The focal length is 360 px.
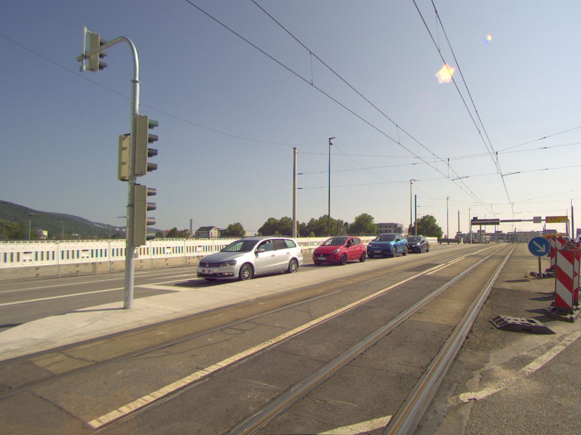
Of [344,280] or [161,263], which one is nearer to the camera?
[344,280]

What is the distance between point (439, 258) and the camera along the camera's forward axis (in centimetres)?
1854

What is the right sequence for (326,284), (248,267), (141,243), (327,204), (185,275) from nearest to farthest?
(141,243)
(326,284)
(248,267)
(185,275)
(327,204)

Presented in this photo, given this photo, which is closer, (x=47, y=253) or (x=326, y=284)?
(x=326, y=284)

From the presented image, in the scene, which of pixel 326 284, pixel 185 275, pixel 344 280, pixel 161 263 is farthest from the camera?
pixel 161 263

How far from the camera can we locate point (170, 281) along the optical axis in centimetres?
1216

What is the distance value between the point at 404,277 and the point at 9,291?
1192 centimetres

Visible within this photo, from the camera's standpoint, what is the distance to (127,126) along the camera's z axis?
723cm

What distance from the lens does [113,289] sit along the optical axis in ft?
35.2

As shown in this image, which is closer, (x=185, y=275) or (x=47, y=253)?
(x=185, y=275)

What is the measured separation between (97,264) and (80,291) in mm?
7277

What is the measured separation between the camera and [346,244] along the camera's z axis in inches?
733

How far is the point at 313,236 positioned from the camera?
32346 millimetres

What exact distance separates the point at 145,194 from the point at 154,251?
13339mm

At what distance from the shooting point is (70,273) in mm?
15998

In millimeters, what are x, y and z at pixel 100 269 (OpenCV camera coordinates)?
(-8767, 2347, 17041)

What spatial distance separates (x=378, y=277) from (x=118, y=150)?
7926 mm

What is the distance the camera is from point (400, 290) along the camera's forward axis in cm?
874

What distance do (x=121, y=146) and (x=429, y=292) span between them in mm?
7439

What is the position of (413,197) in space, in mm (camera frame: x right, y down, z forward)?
(24915, -3901, 71367)

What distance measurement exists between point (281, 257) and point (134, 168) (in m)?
7.23

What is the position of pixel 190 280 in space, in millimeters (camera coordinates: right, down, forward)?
(-3443, 2100, 12567)

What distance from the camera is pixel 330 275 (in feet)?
38.9
